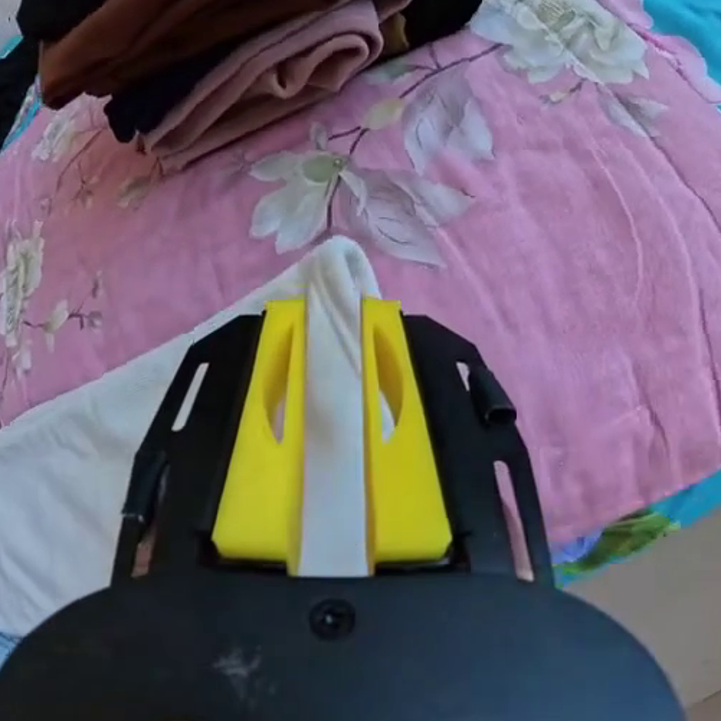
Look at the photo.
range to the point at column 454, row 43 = 0.260 meters.
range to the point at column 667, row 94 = 0.200 meters.
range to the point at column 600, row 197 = 0.213 meters.
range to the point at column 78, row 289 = 0.368 meters.
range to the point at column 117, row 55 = 0.190 meters.
